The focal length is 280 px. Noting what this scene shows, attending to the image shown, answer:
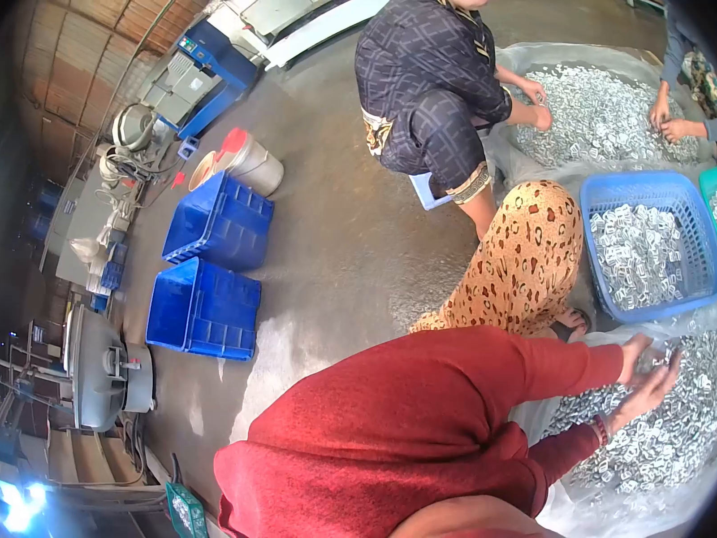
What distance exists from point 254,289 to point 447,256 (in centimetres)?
92.5

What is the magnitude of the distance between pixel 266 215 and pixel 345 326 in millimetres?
798

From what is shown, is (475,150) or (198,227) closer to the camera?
(475,150)

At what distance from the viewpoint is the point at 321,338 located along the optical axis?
3.377 ft

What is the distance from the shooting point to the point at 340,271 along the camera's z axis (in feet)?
3.59

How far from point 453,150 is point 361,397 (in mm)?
456

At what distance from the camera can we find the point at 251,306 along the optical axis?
4.148 ft

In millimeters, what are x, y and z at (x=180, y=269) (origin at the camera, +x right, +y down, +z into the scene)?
(-878, -3, 1160)

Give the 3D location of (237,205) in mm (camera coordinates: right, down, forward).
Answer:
(-601, -319, 1249)

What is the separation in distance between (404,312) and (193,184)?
1.61 m

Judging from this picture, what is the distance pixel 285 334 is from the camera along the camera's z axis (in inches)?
44.89

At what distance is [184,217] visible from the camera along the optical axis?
1.57 meters

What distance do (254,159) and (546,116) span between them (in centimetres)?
137.0

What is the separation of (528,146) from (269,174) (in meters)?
1.31

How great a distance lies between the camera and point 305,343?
3.497 ft

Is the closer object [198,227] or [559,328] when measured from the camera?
[559,328]

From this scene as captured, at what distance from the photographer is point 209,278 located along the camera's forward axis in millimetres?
1072

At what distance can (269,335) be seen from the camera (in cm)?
118.4

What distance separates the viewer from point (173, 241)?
1478 mm

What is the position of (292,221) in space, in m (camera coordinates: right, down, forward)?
(-0.330, -0.240, 1.344)
